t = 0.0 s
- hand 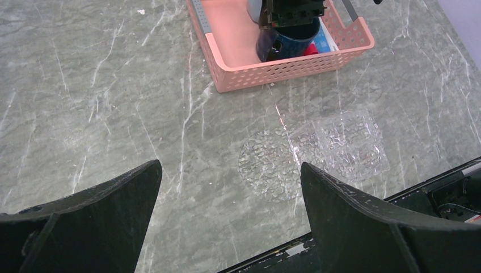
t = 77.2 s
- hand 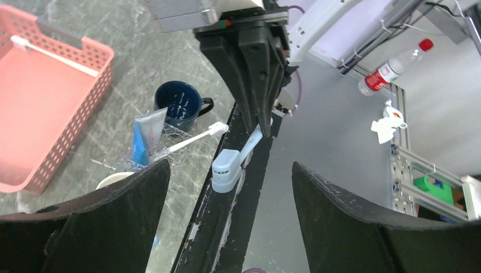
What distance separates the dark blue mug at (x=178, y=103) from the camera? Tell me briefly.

Looks like 538 millimetres.

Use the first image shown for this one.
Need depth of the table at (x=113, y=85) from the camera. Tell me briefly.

That's 370 millimetres.

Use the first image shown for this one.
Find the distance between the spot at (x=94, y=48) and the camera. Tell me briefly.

It's roughly 379 millimetres from the lens.

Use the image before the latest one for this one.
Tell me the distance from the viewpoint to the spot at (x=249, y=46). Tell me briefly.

About 453 millimetres from the camera.

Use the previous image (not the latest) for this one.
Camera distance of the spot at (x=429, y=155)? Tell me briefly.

I'd say 493 millimetres.

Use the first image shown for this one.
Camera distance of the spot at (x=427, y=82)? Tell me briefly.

559 millimetres or so.

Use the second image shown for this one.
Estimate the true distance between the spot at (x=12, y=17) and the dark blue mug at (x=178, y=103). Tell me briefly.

About 329 millimetres, straight-line.

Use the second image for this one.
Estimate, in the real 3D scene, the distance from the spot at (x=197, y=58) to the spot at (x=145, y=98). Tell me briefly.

roughly 184 millimetres

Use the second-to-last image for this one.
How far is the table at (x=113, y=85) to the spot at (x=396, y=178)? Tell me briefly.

The distance is about 515 millimetres.

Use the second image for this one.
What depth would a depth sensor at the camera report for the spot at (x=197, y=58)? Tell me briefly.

Looks like 643 millimetres.

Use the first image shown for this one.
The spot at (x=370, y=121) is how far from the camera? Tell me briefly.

The depth is 478 millimetres.

